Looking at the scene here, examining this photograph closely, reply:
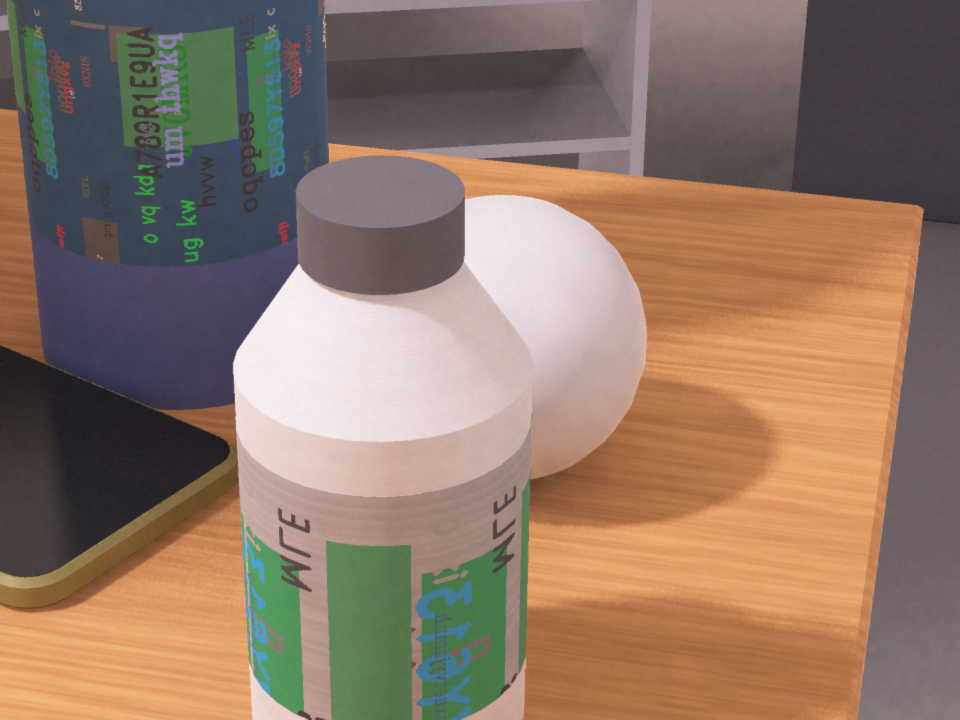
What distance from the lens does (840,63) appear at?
6.609 ft

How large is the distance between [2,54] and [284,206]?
77.22 inches

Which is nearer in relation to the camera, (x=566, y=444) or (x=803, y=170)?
(x=566, y=444)

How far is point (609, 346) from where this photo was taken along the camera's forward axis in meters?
0.488

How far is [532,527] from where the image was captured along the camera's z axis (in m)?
0.504

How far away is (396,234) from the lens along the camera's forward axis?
37.9cm

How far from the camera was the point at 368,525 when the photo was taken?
39.3 cm

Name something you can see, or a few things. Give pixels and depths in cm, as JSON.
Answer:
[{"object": "bottle", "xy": [384, 463], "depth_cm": 38.7}]

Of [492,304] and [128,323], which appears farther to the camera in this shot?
[128,323]

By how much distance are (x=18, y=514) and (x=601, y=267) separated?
0.141 metres

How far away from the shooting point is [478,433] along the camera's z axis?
0.391 m

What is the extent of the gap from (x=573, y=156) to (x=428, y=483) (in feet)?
5.971

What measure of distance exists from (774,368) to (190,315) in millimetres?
150

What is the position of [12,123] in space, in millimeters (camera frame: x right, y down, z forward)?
(-148, -75, 699)

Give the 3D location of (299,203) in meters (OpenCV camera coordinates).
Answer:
(-0.032, -0.027, 0.386)

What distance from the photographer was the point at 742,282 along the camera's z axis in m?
0.609

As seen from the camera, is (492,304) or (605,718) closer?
(492,304)

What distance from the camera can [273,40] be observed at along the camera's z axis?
1.679ft
